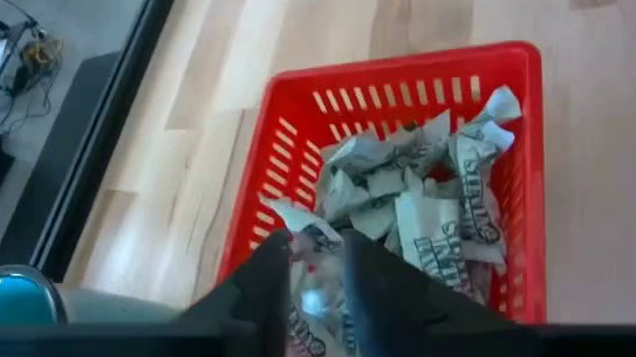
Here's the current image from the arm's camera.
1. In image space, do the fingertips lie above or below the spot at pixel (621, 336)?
above
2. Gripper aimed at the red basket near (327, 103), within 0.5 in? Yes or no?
no
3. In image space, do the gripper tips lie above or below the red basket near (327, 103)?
below
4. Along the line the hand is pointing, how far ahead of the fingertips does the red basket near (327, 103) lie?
3.7 in
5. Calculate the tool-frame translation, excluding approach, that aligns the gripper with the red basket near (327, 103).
right by 0.5 in and up by 1.0 in
